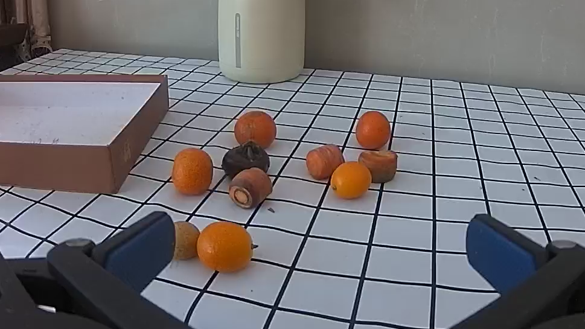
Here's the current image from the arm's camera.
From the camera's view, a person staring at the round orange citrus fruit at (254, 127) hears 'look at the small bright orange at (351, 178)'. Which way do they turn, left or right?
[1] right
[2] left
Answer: 1
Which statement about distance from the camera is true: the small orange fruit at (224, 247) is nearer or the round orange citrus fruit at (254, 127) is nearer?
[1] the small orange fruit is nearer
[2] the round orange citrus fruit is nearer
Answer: 1
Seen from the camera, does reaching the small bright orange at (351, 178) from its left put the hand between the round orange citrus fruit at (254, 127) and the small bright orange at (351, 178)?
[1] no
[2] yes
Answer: 2
